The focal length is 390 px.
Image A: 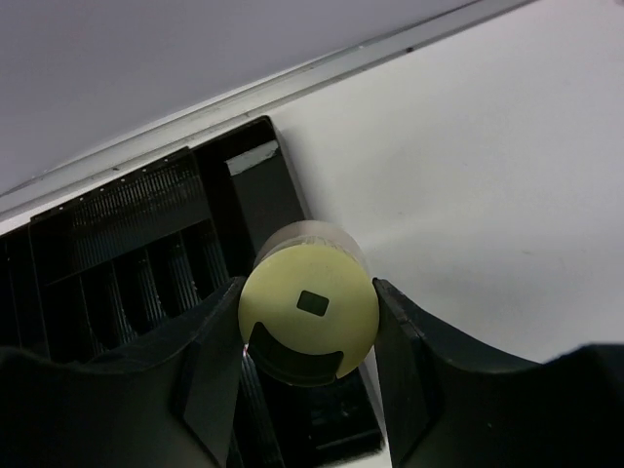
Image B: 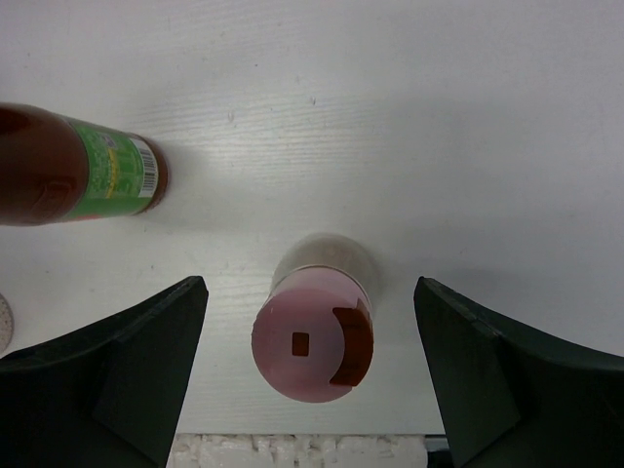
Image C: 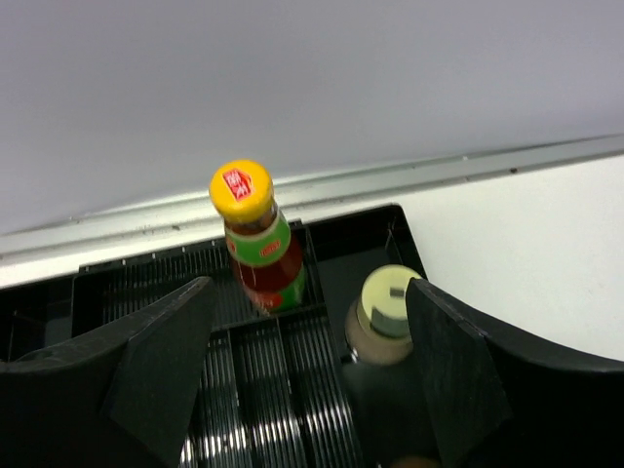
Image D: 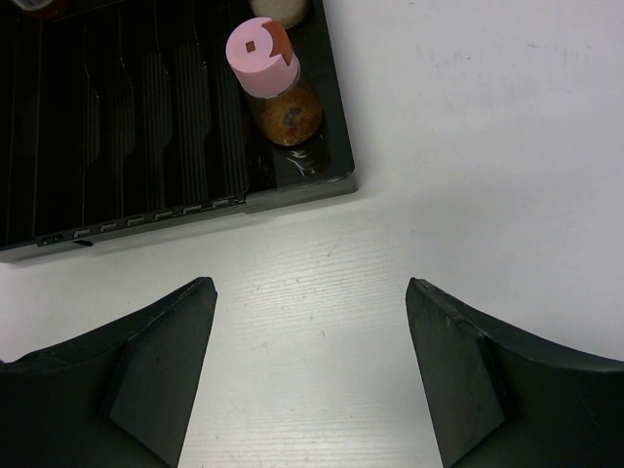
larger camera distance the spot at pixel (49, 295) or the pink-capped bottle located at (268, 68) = The spot at pixel (49, 295).
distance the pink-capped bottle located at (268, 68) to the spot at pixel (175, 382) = 8.9 inches.
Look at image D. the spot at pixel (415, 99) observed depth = 14.1 inches.
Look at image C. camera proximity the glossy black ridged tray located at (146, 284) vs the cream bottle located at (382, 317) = The cream bottle.
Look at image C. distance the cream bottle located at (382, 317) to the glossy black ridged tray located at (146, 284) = 9.3 inches.
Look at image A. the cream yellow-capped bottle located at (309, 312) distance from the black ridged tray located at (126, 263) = 14.3 inches.
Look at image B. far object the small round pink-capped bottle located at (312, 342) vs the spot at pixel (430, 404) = The spot at pixel (430, 404).
